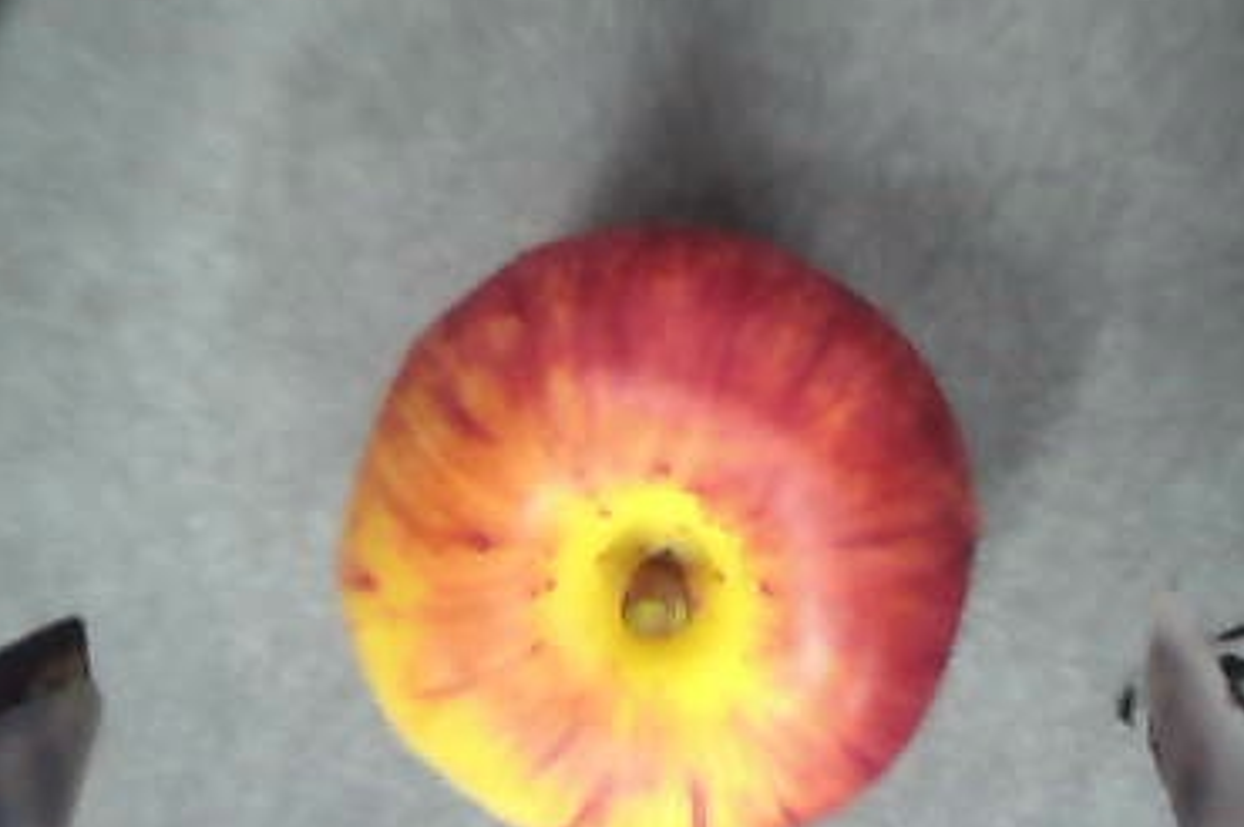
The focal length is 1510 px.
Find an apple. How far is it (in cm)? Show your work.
Pixel: (660, 542)
Edge pixels: (365, 463), (956, 621)
Size in the image = √((956 - 365)² + (621 - 463)²) = 612 px
Actual size ≈ 6.5 cm
Distance = focal length · actual size / size in the image = 1510 · 6.5 / 612 = 16.0 cm
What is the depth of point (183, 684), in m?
0.222
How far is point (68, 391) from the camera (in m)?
0.223
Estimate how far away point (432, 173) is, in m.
0.219
